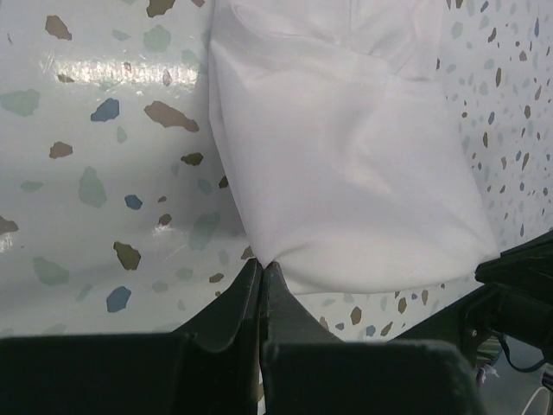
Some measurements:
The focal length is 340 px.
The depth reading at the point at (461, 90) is 35 cm.
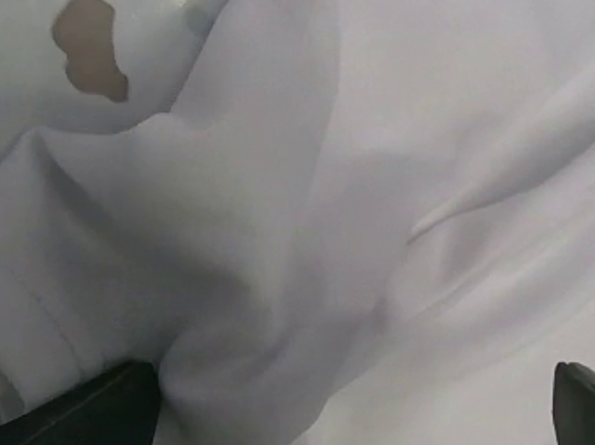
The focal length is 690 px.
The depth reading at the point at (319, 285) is 16 cm.
